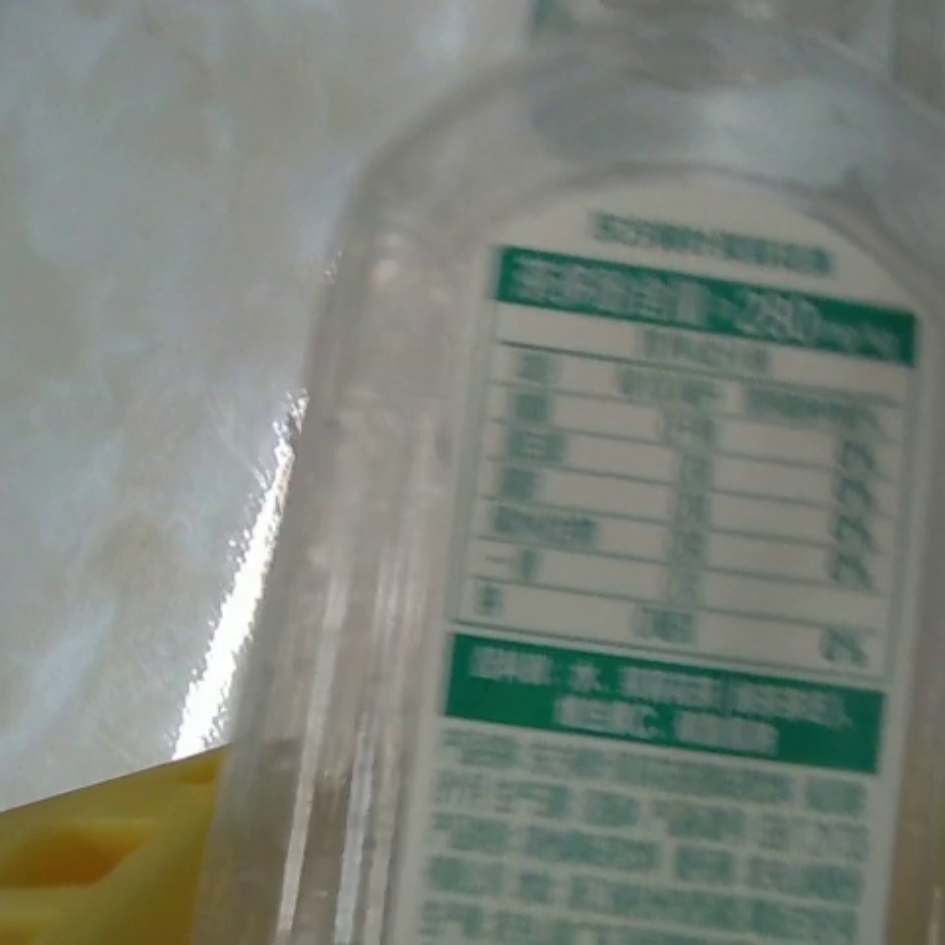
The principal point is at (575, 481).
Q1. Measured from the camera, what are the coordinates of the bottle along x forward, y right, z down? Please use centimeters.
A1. (6.1, 0.6, 1.1)

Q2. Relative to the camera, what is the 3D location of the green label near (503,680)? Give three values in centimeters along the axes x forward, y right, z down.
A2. (6.1, -0.6, 1.6)

